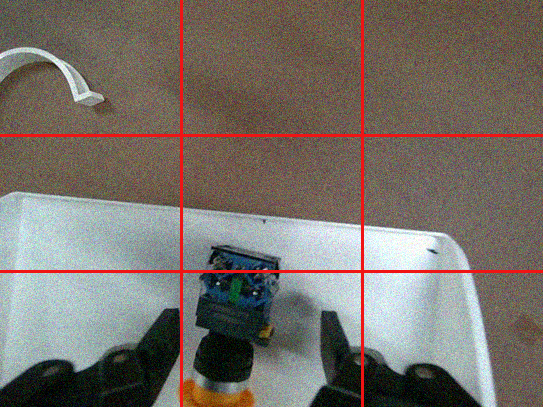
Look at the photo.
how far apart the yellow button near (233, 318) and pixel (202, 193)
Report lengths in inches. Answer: 10.7 inches
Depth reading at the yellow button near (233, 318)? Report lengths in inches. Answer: 6.1 inches
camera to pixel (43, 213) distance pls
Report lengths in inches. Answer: 8.2 inches
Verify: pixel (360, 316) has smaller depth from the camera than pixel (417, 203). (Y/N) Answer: Y
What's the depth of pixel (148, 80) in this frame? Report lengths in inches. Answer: 16.5 inches
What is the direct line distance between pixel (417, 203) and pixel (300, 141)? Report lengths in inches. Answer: 6.0 inches
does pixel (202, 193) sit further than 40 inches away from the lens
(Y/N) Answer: N
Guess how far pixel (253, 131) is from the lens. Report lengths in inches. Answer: 15.8 inches
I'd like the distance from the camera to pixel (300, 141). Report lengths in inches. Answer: 15.5 inches
